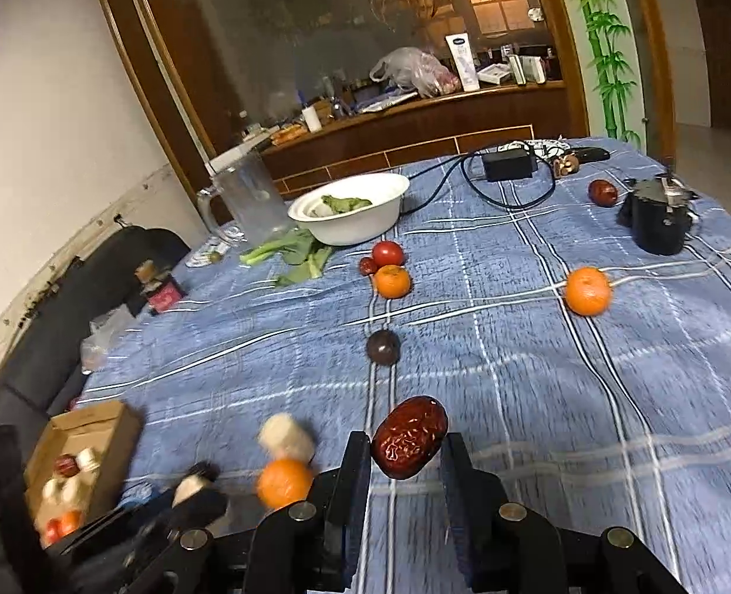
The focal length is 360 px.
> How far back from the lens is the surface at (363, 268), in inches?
It's roughly 14.5in from the lens.
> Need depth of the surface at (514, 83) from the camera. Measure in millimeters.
About 743mm.
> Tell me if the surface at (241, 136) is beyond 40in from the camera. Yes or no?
yes
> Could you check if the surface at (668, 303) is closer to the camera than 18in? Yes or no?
yes
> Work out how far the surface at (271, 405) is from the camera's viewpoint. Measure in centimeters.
27.6cm, roughly.
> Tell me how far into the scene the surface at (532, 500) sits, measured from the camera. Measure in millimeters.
I'd say 144mm.
